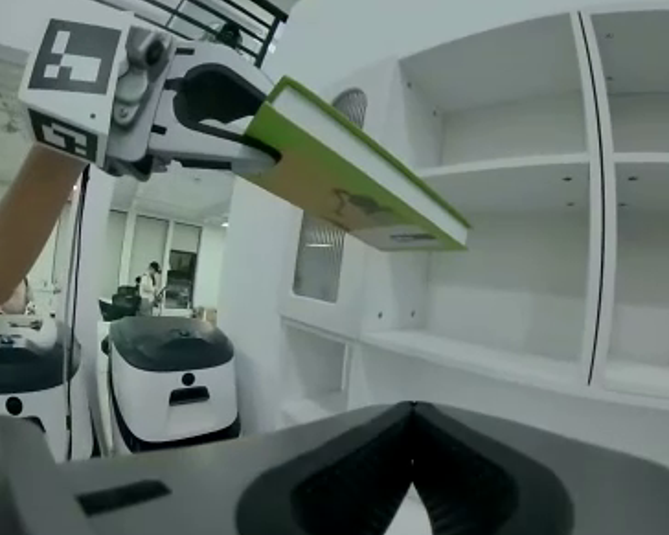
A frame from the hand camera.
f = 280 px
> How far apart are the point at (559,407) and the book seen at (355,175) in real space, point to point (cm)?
The distance is about 61.5 cm.
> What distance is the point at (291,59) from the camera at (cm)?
Roughly 173.8 cm.
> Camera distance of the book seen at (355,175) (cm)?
Estimated at 22.3 cm.
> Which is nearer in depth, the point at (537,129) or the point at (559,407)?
The nearer one is the point at (559,407).
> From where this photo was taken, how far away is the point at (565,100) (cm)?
Maybe 44.8 cm.
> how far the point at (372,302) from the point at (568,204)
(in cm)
Roughly 45.2 cm in a straight line.
